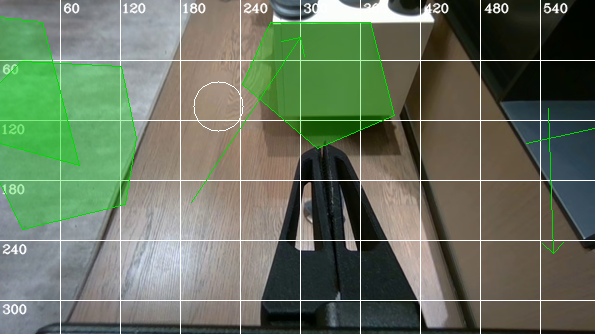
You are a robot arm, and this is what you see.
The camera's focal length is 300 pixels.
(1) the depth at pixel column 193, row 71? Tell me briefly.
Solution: Pixel column 193, row 71 is at a depth of 49 inches.
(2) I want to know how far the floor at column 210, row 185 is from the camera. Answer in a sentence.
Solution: Seen from the camera, the floor at column 210, row 185 lies at a depth of 36 inches.
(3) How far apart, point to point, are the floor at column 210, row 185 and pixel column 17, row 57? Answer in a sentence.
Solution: The direct distance between the floor at column 210, row 185 and pixel column 17, row 57 works out to 44 inches.
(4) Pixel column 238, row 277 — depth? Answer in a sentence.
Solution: Looking through the camera, pixel column 238, row 277 is about 29 inches away.
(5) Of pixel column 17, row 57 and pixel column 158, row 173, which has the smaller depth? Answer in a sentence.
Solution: When pixel column 17, row 57 and pixel column 158, row 173 are compared by distance to the camera, the closer is pixel column 158, row 173.
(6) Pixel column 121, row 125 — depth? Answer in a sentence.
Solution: The distance from the camera to pixel column 121, row 125 is 41 inches.
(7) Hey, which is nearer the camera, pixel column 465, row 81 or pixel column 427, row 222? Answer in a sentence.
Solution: Looking at pixel column 465, row 81 and pixel column 427, row 222, the camera sits closer to pixel column 465, row 81.
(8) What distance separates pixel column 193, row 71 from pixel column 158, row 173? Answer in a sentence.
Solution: The distance of pixel column 193, row 71 from pixel column 158, row 173 is about 20 inches.
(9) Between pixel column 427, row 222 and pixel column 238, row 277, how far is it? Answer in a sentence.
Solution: distance from pixel column 238, row 277 to pixel column 427, row 222 is roughly 21 inches
